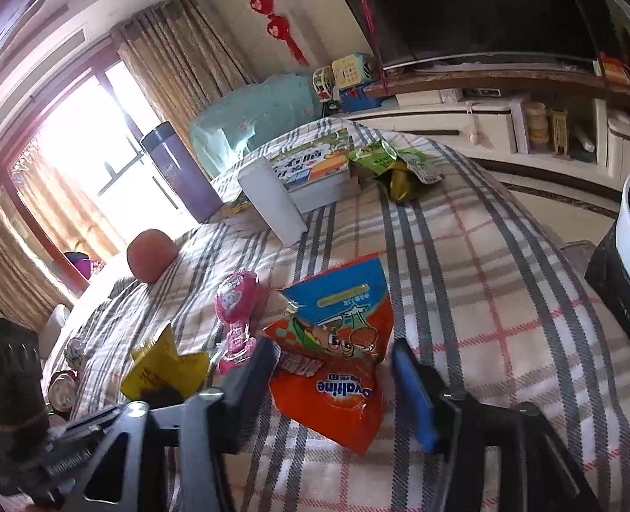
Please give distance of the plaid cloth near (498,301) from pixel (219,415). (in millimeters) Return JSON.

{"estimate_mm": 129}

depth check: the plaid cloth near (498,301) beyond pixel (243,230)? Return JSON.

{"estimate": false}

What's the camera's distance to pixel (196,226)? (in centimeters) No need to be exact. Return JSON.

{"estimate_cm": 42}

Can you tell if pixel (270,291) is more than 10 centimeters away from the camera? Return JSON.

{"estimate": true}

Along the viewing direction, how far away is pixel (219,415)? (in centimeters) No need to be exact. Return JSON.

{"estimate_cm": 7}

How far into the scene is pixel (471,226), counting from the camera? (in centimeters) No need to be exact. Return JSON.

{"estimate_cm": 15}

